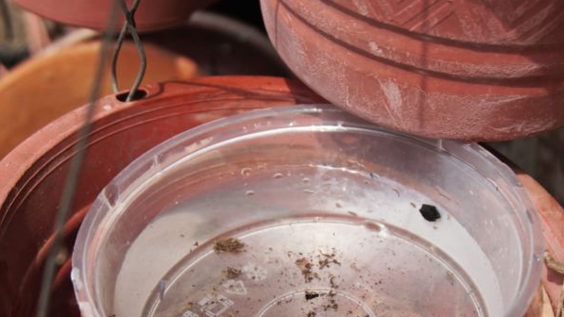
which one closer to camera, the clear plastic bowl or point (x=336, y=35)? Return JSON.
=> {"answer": "point (x=336, y=35)"}
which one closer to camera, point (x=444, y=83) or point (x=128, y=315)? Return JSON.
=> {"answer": "point (x=444, y=83)"}
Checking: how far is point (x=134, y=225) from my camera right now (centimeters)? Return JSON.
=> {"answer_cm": 41}
